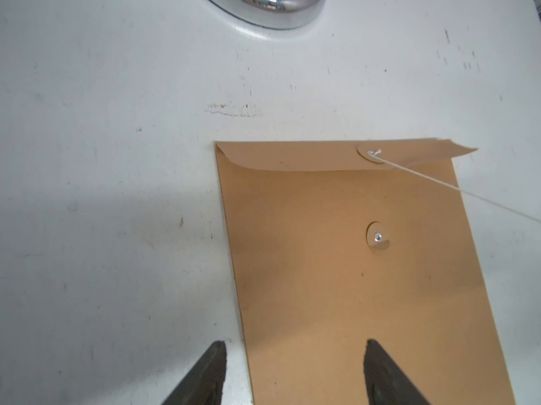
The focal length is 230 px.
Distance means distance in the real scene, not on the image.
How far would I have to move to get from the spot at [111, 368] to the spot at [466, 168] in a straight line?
About 370 millimetres

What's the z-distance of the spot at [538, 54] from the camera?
About 417 millimetres

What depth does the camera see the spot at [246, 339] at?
About 142 millimetres

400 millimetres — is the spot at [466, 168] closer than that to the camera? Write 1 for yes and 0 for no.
1

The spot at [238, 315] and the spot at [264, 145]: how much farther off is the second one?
About 34 millimetres

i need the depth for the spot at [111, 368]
About 119 millimetres

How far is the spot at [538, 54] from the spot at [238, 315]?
About 676 millimetres

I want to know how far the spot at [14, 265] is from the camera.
About 118 millimetres

